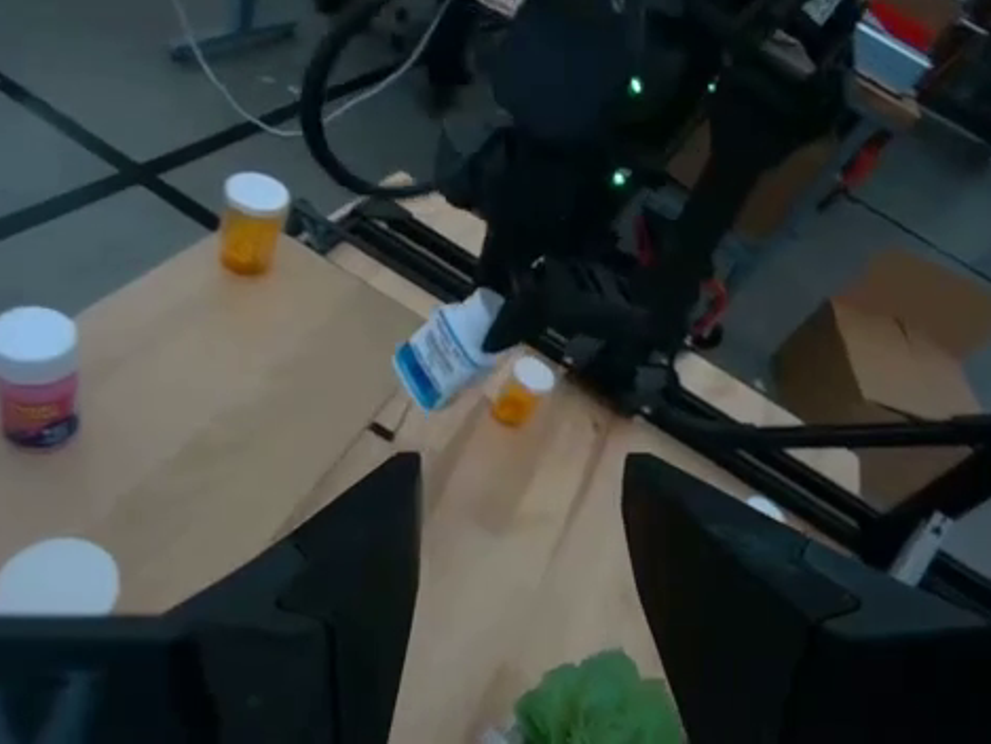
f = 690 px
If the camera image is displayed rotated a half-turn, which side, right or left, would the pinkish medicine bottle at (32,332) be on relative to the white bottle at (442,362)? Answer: right
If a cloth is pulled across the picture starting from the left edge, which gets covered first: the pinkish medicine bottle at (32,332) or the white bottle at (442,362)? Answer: the pinkish medicine bottle
